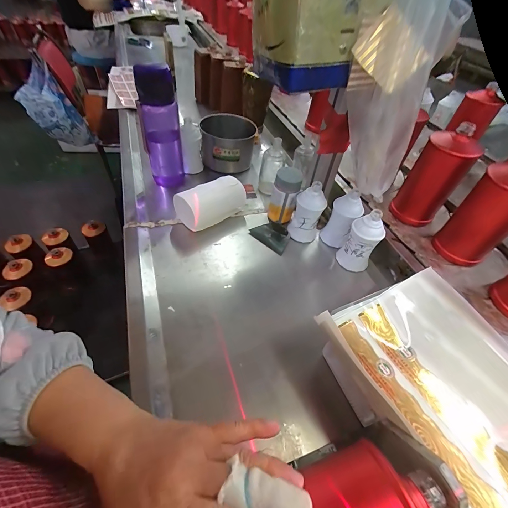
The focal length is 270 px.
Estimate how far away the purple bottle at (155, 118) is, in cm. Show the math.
Edges: (152, 63), (166, 187)
True span ≈ 25.8 cm
Apparent span = √((166 − 152)² + (187 − 63)²) = 125 px
Distance from the camera = focal length × true span / apparent span = 270 × 25.8 / 125 = 55.7 cm
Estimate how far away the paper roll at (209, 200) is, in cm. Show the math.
Edges: (176, 217), (245, 189)
True span ≈ 15.1 cm
Apparent span = √((245 − 176)² + (217 − 189)²) = 74 px
Distance from the camera = focal length × true span / apparent span = 270 × 15.1 / 74 = 55.1 cm
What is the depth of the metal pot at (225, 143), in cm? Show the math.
Edges: (228, 113), (228, 174)
True span ≈ 15.3 cm
Apparent span = 174 − 113 = 61 px
Distance from the camera = focal length × true span / apparent span = 270 × 15.3 / 61 = 67.7 cm
